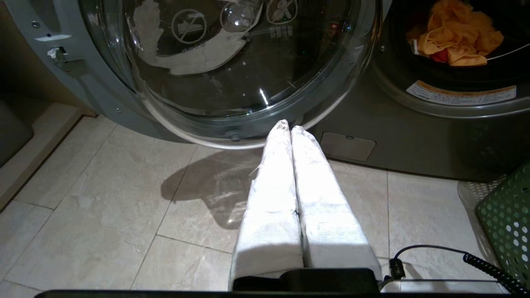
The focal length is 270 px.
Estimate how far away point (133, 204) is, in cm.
85.6
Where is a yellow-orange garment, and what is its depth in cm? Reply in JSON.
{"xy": [461, 30], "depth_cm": 67.7}
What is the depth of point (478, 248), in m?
0.77
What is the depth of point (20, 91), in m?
1.08
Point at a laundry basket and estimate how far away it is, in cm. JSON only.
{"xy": [503, 208], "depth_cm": 71.2}
